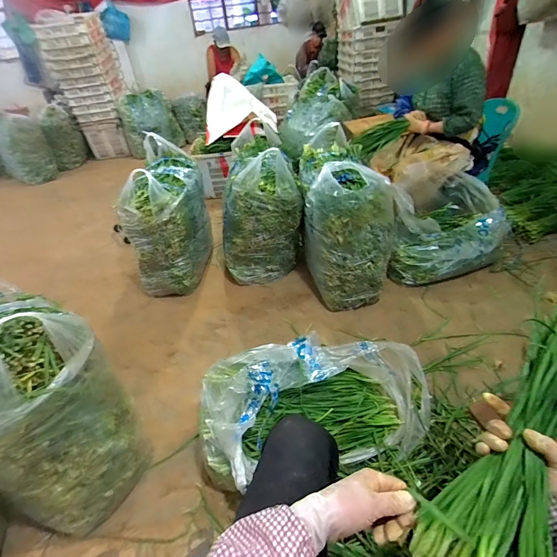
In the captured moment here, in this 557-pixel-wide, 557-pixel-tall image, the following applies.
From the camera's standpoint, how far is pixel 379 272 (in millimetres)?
1374

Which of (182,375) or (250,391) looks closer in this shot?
(250,391)

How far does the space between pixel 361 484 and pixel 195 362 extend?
1057 mm

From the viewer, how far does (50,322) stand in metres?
0.719

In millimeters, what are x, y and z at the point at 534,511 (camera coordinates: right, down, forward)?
(305, 278, 391)

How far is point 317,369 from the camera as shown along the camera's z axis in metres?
0.975

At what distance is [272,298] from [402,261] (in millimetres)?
619

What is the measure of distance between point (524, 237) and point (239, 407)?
1.537 m

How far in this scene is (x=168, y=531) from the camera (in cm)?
88.0

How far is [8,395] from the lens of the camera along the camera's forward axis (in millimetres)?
657

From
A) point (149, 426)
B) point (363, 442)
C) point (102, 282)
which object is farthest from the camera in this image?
point (102, 282)

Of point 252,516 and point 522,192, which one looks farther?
point 522,192

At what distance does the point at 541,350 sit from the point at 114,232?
2.429 m

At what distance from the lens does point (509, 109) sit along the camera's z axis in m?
1.298

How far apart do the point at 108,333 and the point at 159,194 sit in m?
0.684

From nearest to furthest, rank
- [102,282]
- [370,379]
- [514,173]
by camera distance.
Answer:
1. [370,379]
2. [514,173]
3. [102,282]

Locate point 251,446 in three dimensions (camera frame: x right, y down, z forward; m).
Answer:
(-0.073, 0.451, 0.878)

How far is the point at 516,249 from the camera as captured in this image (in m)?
1.590

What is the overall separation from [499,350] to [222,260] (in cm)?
140.0

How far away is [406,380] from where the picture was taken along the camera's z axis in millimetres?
1004

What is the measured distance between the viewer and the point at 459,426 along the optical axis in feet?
3.336

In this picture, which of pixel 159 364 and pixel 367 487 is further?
pixel 159 364

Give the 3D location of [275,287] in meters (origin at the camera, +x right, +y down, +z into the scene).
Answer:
(-0.014, 0.045, 1.547)
